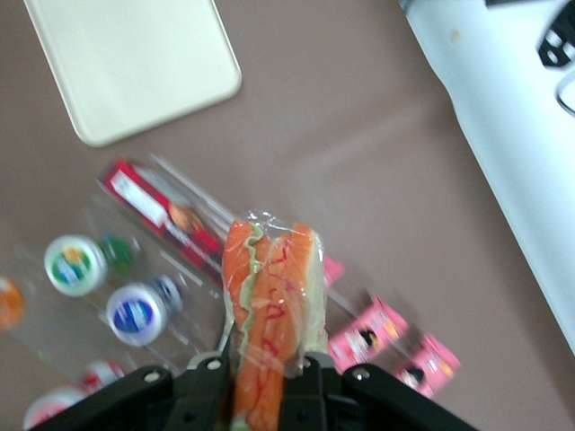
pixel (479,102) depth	0.503 m
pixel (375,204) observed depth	0.535 m
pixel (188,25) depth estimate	0.530 m
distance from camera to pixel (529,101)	0.460 m
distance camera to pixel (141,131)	0.527 m
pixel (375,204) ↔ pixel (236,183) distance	0.215 m
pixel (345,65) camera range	0.536 m
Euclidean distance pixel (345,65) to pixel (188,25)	0.251 m
